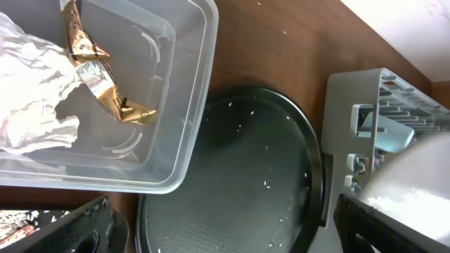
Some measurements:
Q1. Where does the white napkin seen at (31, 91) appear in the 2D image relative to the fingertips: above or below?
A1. Above

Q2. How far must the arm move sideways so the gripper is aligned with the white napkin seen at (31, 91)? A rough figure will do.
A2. Left 17 centimetres

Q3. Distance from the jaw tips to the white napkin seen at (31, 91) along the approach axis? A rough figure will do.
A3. 12 centimetres

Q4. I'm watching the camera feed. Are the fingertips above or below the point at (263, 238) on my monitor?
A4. Above

